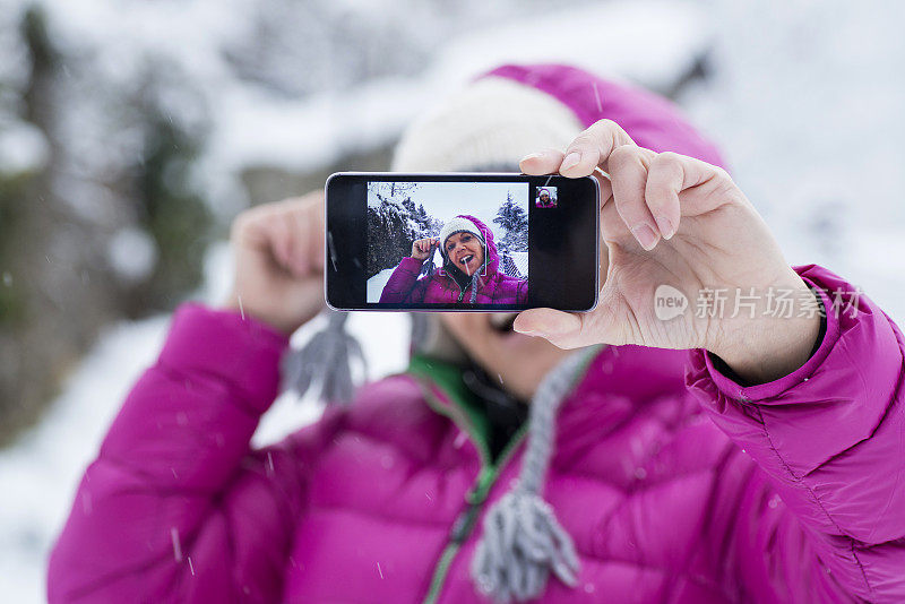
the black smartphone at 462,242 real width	7.6 cm.
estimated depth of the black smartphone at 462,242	46.7 cm.
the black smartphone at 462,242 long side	15.3 cm.
